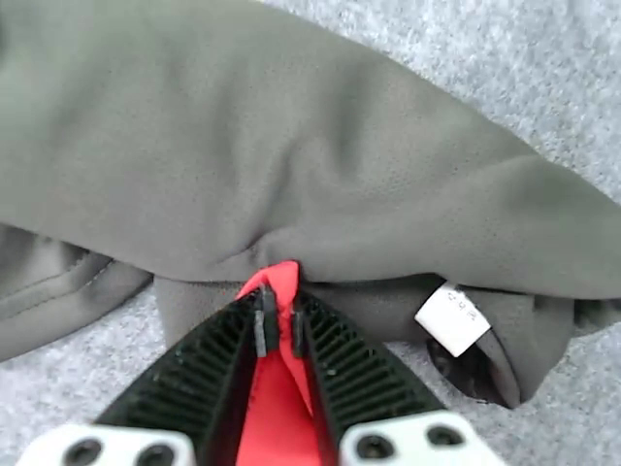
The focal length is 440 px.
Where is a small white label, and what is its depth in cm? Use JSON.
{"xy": [451, 318], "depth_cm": 13.4}
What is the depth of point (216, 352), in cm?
10.1
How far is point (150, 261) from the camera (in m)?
0.137
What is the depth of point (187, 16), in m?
0.130
